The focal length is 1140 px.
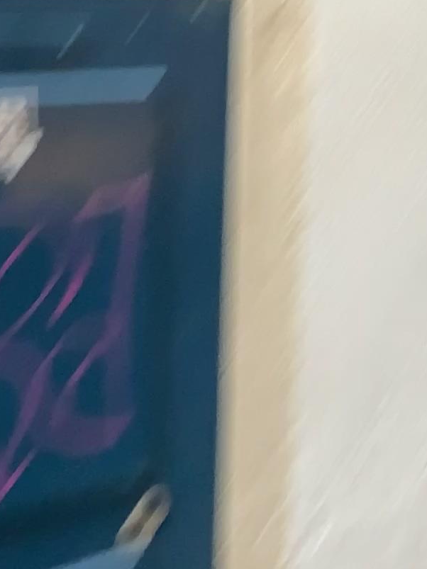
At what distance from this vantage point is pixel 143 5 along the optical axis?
4.16 ft

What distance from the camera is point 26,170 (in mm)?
1229

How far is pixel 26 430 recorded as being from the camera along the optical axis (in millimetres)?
1310

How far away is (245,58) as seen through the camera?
1365mm

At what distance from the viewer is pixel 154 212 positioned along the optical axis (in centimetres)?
135

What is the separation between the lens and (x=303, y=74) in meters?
1.42

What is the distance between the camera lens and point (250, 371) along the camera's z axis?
4.89 ft

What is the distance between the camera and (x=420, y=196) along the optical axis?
160 cm

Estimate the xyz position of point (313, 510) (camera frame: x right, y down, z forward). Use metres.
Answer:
(0.14, 0.31, 1.62)

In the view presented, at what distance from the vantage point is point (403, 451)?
170 cm

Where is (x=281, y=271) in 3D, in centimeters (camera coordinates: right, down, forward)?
(9, -2, 148)
